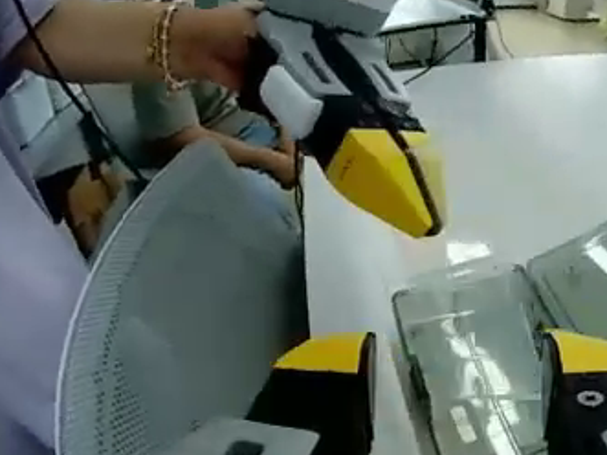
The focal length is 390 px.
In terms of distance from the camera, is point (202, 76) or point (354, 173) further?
point (202, 76)

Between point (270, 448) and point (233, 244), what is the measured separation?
318 millimetres

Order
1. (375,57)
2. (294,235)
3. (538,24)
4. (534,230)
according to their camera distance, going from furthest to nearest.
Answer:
(538,24), (294,235), (534,230), (375,57)

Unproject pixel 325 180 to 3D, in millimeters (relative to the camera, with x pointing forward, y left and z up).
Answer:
(532, -30, 64)

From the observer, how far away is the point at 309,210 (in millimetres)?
492

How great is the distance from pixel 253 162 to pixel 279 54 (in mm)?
920

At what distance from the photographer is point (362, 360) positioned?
9.4cm

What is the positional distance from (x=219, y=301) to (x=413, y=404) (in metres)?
0.18

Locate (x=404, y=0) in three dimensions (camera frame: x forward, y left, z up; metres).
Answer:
(0.950, -0.255, 0.652)

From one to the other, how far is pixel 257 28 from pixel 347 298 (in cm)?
27.0

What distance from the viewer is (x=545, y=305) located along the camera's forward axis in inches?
10.11

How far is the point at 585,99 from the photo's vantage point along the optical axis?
1.804ft

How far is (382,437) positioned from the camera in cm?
26.6

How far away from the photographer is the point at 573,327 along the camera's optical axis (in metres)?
0.24

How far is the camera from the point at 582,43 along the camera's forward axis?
266.4 cm

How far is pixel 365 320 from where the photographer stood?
0.35m

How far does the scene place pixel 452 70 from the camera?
0.75 metres

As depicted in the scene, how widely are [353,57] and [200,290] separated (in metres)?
0.23

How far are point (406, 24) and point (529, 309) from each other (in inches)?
27.75

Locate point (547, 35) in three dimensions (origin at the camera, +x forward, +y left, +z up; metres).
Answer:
(2.946, -2.358, 1.934)

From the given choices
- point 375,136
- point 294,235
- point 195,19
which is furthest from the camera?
point 294,235

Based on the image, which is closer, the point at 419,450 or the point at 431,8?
the point at 419,450

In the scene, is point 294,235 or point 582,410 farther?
point 294,235
